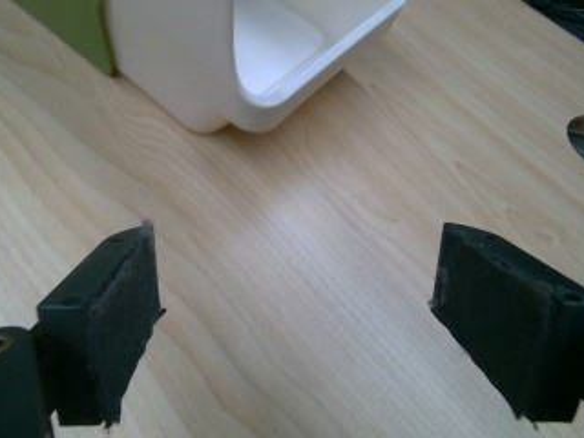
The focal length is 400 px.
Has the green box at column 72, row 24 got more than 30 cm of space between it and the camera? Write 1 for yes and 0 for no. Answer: 0
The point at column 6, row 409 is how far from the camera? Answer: The camera is separated from the point at column 6, row 409 by 4.6 cm.
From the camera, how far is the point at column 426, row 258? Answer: In this image, the depth of the point at column 426, row 258 is roughly 21.2 cm.
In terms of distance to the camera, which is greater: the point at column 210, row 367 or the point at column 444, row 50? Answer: Of the point at column 210, row 367 and the point at column 444, row 50, the camera is farther from the point at column 444, row 50.
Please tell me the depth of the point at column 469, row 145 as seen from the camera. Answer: The distance from the camera to the point at column 469, row 145 comes out to 25.6 cm.
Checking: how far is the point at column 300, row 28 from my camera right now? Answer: From the lens, the point at column 300, row 28 is about 28.2 cm away.
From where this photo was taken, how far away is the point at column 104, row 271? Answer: The depth of the point at column 104, row 271 is 7.1 cm.
